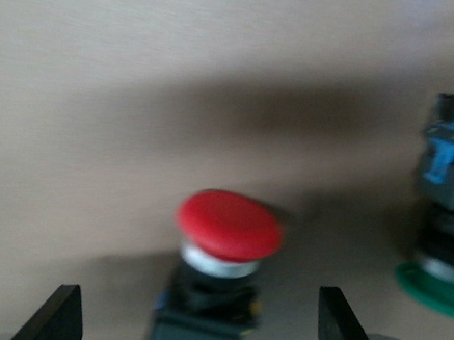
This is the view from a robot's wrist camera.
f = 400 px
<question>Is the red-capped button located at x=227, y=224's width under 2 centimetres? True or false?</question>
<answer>false</answer>
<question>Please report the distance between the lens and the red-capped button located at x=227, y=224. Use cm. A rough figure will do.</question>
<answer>approximately 15 centimetres</answer>
